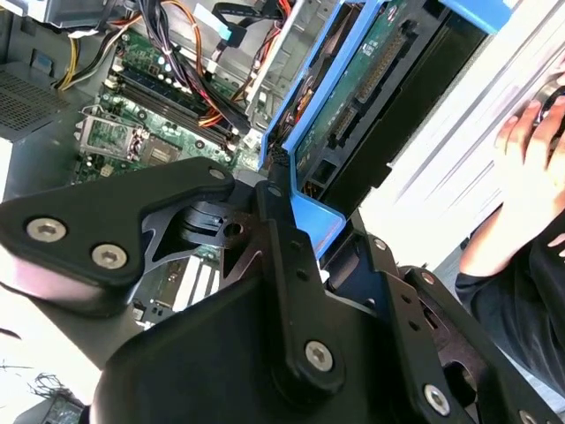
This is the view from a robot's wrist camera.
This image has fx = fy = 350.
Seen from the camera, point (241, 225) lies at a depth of 11.4 cm.
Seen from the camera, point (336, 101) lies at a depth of 12.9 cm.
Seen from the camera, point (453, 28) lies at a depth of 10.3 cm.
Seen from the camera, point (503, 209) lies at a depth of 50.3 cm.
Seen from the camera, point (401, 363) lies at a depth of 7.1 cm.
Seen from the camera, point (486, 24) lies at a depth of 9.9 cm.
